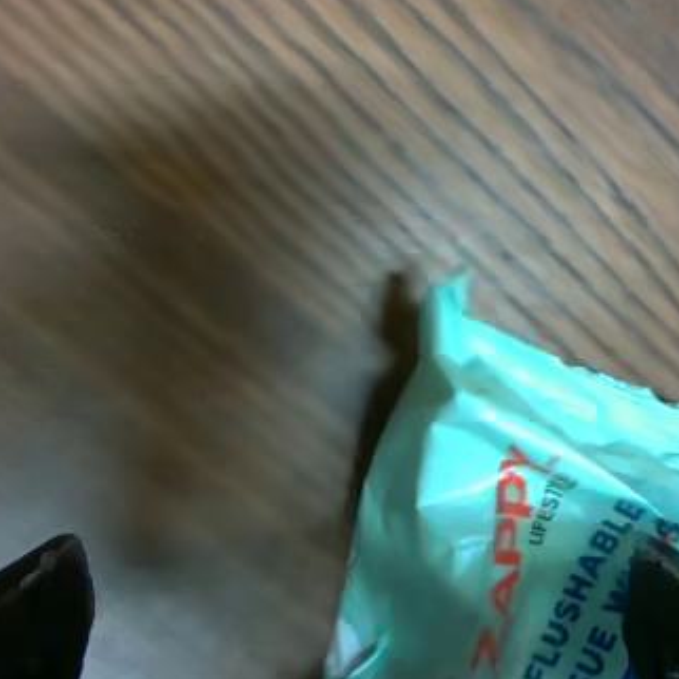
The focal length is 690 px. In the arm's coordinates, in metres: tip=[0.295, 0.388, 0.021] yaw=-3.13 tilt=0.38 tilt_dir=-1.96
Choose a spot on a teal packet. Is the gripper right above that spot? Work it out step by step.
Teal packet: pixel (540, 467)
Spot straight below the gripper: (330, 509)
Gap right in the image ≈ 0.028 m
Gap up in the image ≈ 0.014 m
Image right, in the arm's axes = (cos(yaw), sin(yaw)) = (cos(-3.13), sin(-3.13)) = (-1.000, -0.012)
Image up, in the arm's axes = (-sin(yaw), cos(yaw)) = (0.012, -1.000)
Move = gap right · image right + gap up · image up = 0.028 · (-1.000, -0.012) + 0.014 · (0.012, -1.000) = (-0.028, -0.014) m
Target = tip + move = (0.295, 0.388) + (-0.028, -0.014) = (0.267, 0.374) m
Distance to move = √((-0.028)² + (-0.014)²) = 0.031 m
Lined up (within 0.02 m)? 0.031 ≥ 0.02, so no
